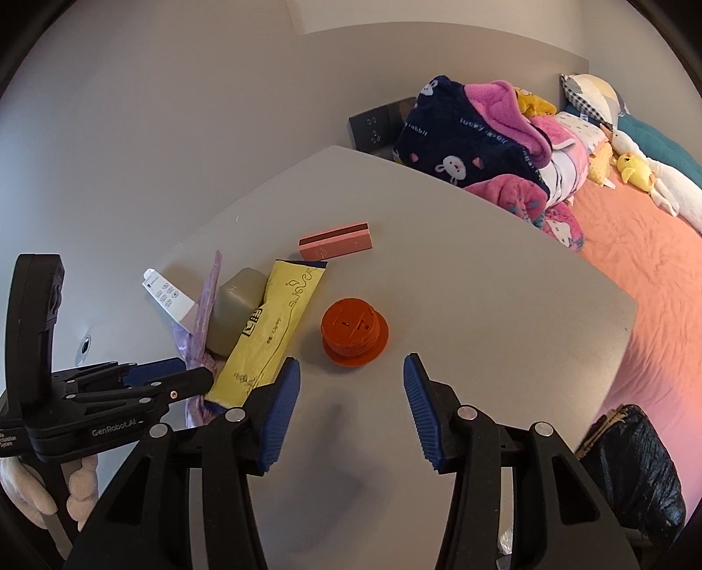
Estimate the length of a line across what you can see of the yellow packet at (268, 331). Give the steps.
True span: about 3.4 cm
Opposite edges: (248, 321), (289, 342)
Span in the image = sqrt((289 - 248)^2 + (342 - 321)^2) = 46 px
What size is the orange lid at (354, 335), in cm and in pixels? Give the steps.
True span: about 4.3 cm
Opposite edges: (328, 309), (376, 357)
Span in the image = sqrt((376 - 328)^2 + (357 - 309)^2) = 68 px
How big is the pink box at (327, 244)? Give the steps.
True span: about 6.3 cm
Opposite edges: (300, 251), (369, 234)
Span in the image = sqrt((369 - 300)^2 + (251 - 234)^2) = 71 px
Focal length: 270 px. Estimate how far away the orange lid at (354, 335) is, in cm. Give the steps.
Depth = focal length * true span / span in the image = 270 * 4.3 / 68 = 17.1 cm
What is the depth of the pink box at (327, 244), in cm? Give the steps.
Depth = focal length * true span / span in the image = 270 * 6.3 / 71 = 24.0 cm
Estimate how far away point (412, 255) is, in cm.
22.6
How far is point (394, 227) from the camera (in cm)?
25.3
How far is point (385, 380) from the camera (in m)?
0.17
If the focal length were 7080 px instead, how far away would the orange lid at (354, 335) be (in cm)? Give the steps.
Depth = focal length * true span / span in the image = 7080 * 4.3 / 68 = 447.7 cm
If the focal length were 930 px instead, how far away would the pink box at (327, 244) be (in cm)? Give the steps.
Depth = focal length * true span / span in the image = 930 * 6.3 / 71 = 82.5 cm
